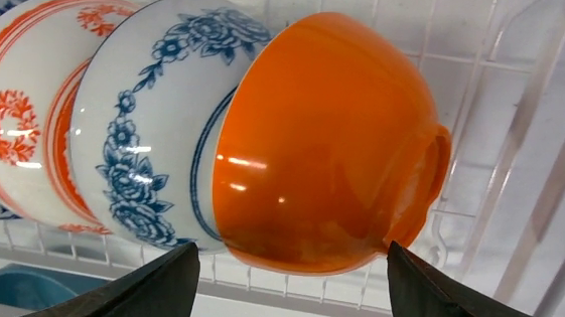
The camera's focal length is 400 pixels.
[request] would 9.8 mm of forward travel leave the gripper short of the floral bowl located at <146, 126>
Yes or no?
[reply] yes
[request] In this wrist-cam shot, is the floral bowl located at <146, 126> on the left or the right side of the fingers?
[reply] left
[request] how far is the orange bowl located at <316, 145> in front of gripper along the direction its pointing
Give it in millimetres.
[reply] 16 mm
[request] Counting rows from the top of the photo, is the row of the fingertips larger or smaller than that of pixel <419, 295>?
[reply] smaller
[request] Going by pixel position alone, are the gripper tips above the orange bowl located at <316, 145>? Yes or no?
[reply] no
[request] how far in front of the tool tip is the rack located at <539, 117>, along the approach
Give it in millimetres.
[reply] 114 mm
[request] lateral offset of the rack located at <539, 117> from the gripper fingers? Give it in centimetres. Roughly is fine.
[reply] 15 cm right
